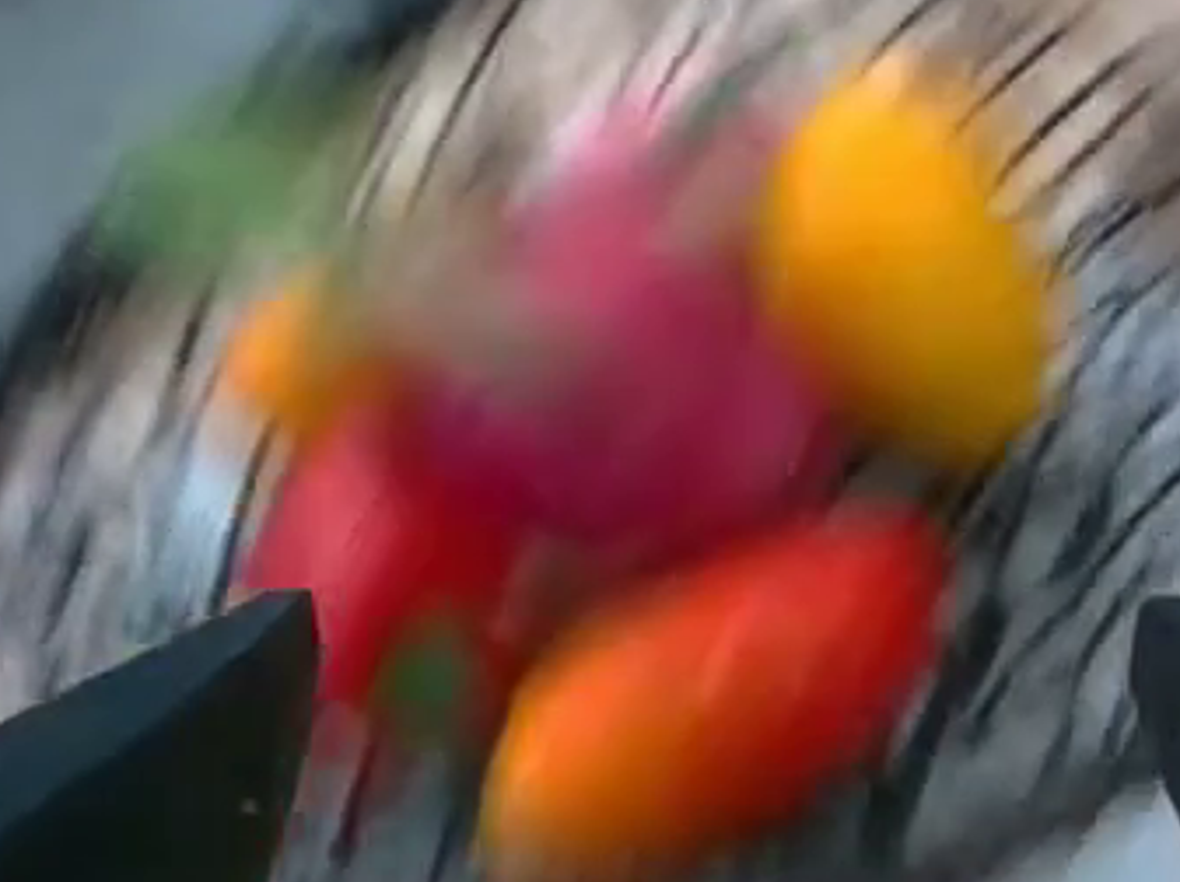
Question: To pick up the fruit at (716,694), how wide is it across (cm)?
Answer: 5.9

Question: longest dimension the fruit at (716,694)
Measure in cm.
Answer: 11.9

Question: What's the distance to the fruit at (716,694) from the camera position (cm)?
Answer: 24.7

